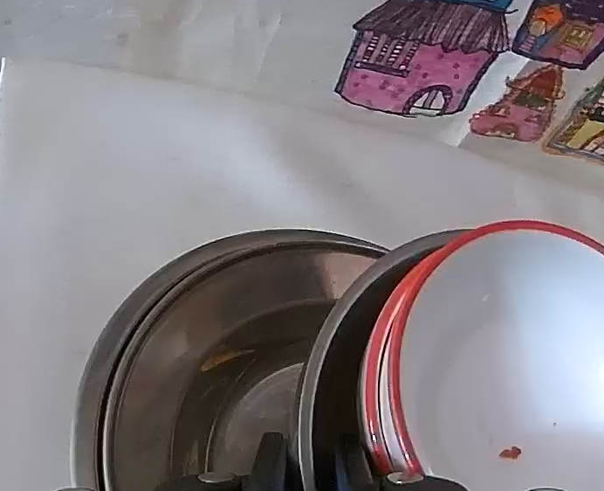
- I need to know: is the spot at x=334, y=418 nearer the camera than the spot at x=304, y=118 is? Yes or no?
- yes
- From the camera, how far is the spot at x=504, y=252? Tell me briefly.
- 16.3 cm from the camera.
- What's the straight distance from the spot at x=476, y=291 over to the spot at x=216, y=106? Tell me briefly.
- Best guess: 17.2 cm.
